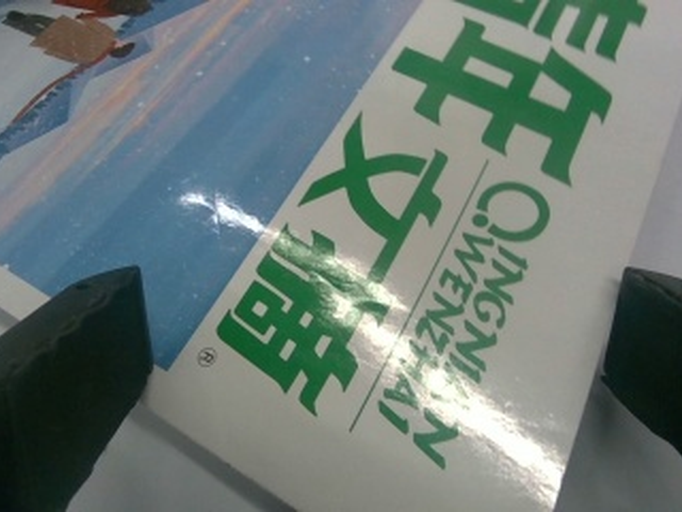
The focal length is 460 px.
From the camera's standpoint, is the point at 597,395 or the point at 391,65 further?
the point at 391,65

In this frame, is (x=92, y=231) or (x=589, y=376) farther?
(x=92, y=231)

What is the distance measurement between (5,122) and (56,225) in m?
0.048

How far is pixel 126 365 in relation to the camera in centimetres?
7.7

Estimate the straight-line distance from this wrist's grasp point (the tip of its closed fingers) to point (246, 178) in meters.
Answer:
0.041

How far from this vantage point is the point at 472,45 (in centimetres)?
12.8

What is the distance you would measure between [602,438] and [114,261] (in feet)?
0.377

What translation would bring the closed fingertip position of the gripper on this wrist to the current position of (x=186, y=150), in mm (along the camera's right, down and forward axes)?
(-49, -35, 11)

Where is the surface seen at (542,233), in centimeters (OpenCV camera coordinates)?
(4.3, -0.5, 9.9)

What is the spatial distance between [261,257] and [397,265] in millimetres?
31

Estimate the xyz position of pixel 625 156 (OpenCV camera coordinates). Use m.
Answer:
(0.064, -0.022, 0.104)

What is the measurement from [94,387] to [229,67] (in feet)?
0.334

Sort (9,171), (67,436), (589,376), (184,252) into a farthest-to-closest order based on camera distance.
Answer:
1. (9,171)
2. (184,252)
3. (589,376)
4. (67,436)

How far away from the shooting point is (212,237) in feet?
0.359

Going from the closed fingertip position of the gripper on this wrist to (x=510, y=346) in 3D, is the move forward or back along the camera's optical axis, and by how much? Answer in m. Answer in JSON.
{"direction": "back", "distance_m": 0.024}

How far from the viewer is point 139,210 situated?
11.6 cm

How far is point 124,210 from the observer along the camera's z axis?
0.384 feet

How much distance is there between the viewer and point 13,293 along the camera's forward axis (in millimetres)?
110

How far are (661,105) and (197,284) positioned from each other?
0.116 m

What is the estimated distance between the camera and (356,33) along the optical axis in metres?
0.136

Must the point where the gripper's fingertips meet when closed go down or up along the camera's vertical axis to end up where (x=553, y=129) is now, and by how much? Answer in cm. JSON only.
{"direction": "up", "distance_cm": 3.7}

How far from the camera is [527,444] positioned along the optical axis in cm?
8.0

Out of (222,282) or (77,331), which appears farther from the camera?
(222,282)

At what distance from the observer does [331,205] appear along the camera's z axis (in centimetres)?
10.9

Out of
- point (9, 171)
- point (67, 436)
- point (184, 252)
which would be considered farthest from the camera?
point (9, 171)

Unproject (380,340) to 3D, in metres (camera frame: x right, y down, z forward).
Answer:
(0.008, 0.017, 0.092)

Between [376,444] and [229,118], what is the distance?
94 millimetres
